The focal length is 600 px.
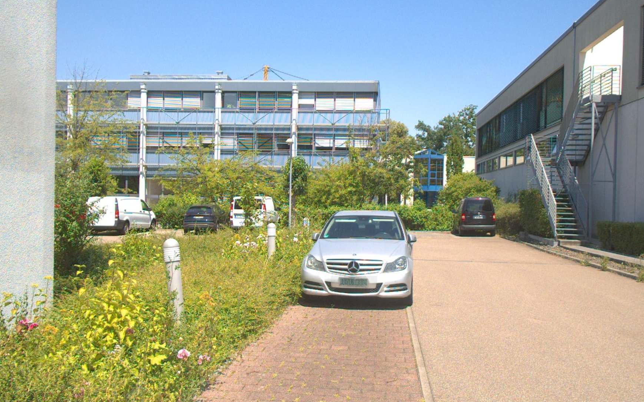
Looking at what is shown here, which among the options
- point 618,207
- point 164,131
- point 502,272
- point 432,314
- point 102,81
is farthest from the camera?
point 164,131

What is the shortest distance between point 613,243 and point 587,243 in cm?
218

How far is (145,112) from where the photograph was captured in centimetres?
4684

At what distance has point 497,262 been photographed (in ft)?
56.2

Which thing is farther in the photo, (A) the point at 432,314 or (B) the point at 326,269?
(B) the point at 326,269

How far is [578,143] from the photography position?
25038 millimetres

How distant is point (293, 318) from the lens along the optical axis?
825 centimetres

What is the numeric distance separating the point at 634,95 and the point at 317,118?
90.5 feet

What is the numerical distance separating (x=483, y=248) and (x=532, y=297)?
1249 cm

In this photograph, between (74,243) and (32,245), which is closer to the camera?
(32,245)

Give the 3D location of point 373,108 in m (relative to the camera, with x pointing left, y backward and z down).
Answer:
(-3.95, -45.59, -6.69)

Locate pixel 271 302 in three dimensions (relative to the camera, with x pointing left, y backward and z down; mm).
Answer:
(705, -8420, 1356)

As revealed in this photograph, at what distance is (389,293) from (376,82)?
37537 mm

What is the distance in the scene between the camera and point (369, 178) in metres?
34.7

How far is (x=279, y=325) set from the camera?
25.5ft

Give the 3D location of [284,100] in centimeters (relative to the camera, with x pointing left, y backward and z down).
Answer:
(297, -4689, -751)

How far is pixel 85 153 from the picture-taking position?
39.4m

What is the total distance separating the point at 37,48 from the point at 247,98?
39529 millimetres

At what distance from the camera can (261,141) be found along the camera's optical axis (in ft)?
172

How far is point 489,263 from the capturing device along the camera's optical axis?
16.5 m

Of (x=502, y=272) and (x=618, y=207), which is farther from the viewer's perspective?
(x=618, y=207)

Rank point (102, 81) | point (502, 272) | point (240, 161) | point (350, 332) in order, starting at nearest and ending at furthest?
1. point (350, 332)
2. point (502, 272)
3. point (240, 161)
4. point (102, 81)

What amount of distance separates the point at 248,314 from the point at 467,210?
23.8 metres
